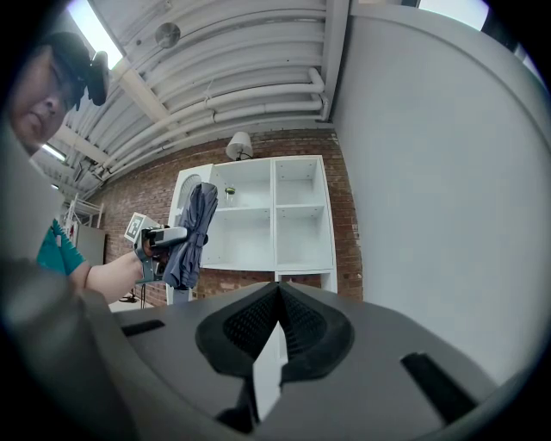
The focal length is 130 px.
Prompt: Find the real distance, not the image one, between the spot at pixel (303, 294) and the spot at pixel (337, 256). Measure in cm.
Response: About 91.3 cm.

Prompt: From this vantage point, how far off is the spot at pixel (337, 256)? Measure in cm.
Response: About 87.5 cm.

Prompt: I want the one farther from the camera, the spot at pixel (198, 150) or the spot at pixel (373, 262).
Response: The spot at pixel (198, 150).

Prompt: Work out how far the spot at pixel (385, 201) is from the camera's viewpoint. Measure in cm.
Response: About 59.1 cm.

